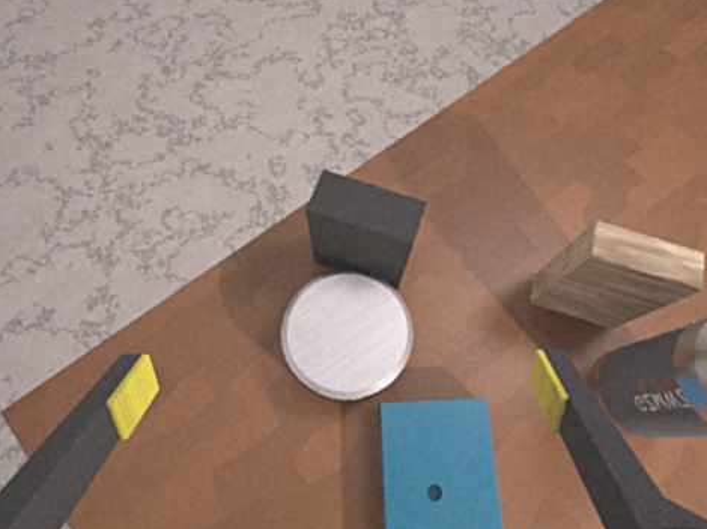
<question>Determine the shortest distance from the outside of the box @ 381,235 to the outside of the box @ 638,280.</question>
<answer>10 centimeters.</answer>
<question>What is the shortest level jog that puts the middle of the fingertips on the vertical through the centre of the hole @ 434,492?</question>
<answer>7 centimeters.</answer>
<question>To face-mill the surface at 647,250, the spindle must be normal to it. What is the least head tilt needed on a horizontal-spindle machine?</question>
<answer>90 degrees.</answer>
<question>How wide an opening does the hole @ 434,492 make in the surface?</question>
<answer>1 centimeter.</answer>
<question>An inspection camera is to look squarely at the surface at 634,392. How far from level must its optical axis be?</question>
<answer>0 degrees.</answer>
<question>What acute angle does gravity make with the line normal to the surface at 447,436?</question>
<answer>0 degrees.</answer>
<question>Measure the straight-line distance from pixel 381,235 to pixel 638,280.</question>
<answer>15 centimeters.</answer>
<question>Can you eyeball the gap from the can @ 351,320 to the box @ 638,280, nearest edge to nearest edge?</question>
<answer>10 centimeters.</answer>
